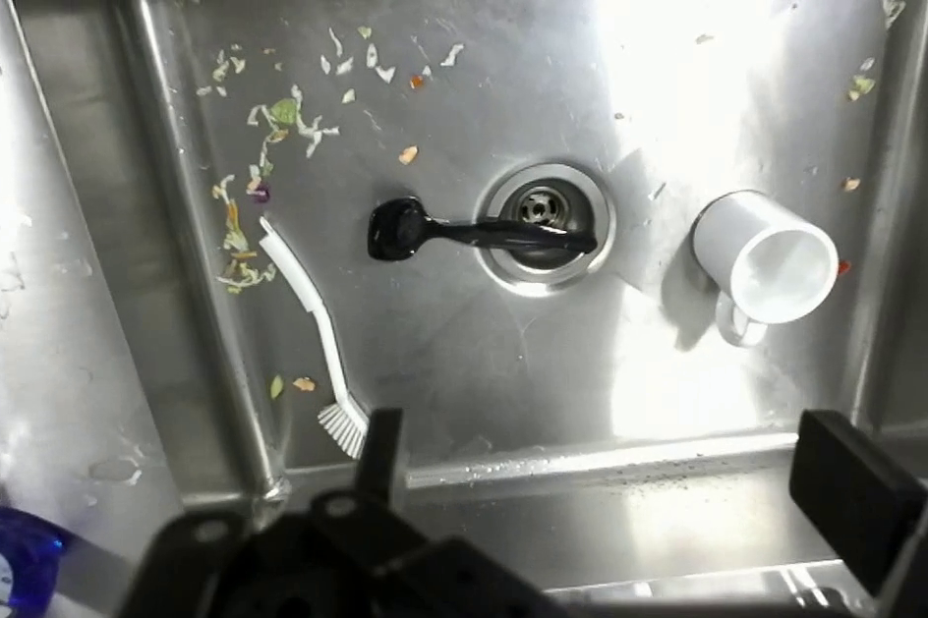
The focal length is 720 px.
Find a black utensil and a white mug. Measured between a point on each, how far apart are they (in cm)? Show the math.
Black utensil: at (402, 227), depth ≈ 62.3 cm
White mug: at (765, 252), depth ≈ 60.5 cm
Difference in the image plane ≈ 30.7 cm
Depth difference = 62.3 - 60.5 = 1.8 cm
Distance = √(difference in the image plane² + depth difference²) = √(30.7² + 1.8²) = 30.8 cm
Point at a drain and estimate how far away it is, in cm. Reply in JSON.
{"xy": [551, 195], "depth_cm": 63.7}
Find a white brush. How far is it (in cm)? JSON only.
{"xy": [341, 419], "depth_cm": 72.9}
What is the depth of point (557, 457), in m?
0.77
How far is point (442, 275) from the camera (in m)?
0.67
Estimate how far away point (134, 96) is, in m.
0.57
